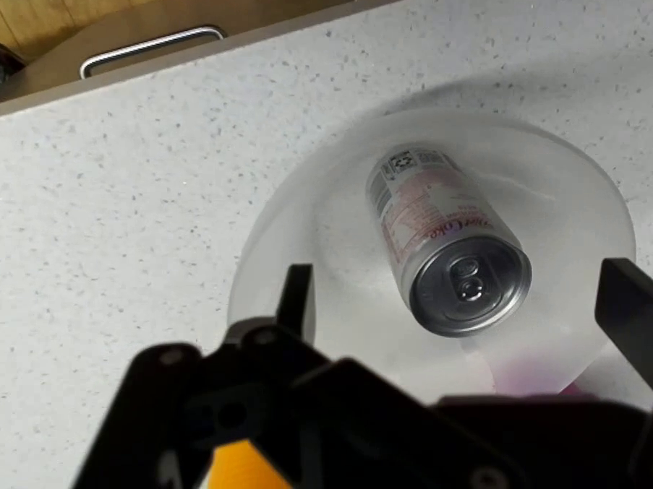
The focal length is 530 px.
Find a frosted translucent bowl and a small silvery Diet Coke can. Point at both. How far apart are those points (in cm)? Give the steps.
Frosted translucent bowl: pixel (273, 236), depth: about 23.3 cm
Small silvery Diet Coke can: pixel (446, 236), depth: about 21.4 cm
Difference in the image plane: about 7.3 cm
Depth difference = 23.3 - 21.4 = 1.9 cm
Straight-line distance = sqrt(difference in the image plane^2 + depth difference^2) = sqrt(7.3^2 + 1.9^2) = 7.5 cm
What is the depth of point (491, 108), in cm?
30.0
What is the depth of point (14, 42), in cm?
100.6
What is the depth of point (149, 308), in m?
0.333
